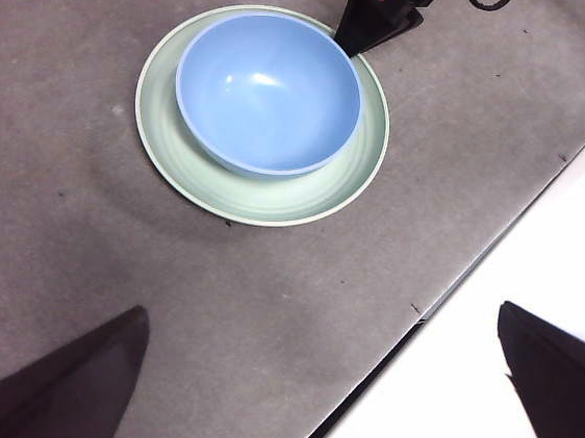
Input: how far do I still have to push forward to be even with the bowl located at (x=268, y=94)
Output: ~12.4 inches
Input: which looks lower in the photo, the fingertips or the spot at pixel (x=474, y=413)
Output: the spot at pixel (x=474, y=413)
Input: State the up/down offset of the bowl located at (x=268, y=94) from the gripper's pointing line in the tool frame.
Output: 0.6 inches up
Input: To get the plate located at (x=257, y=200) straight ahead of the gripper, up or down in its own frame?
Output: down
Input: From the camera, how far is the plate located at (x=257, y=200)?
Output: ~14.5 inches
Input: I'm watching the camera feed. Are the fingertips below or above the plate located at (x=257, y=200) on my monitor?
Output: below
